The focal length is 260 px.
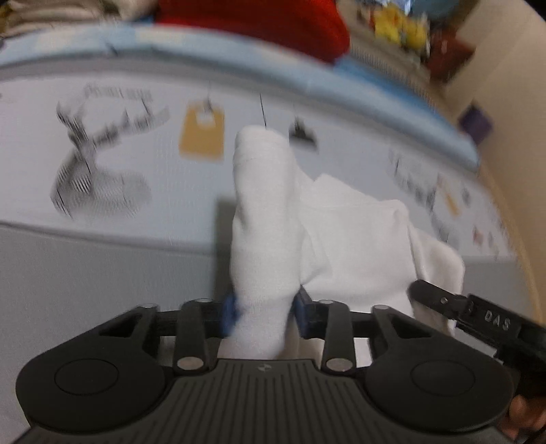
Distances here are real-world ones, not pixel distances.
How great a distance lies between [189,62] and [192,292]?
458 mm

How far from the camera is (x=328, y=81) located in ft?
1.867

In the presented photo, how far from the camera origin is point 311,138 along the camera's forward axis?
41.8 cm

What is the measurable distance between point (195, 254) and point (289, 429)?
214 millimetres

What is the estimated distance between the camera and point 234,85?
42.9 cm

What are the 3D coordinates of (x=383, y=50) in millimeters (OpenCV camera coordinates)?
(611, -936, 990)

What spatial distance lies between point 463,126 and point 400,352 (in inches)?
64.15

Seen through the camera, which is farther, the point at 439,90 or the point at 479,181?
the point at 439,90

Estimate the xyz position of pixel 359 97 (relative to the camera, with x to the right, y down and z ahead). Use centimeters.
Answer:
(25.0, -35.4, 59.1)

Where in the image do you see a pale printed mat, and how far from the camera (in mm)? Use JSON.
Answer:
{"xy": [136, 113], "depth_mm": 305}

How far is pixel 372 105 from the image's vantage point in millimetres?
602

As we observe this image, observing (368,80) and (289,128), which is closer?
(289,128)

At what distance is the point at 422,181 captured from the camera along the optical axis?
0.512 meters

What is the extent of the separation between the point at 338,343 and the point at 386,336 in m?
0.017

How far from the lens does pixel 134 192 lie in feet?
0.813

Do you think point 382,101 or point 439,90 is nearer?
point 382,101

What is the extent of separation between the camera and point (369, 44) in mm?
970

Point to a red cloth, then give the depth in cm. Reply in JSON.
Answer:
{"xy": [266, 20], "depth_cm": 51.4}

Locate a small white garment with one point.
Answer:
(355, 246)

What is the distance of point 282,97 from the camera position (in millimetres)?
463
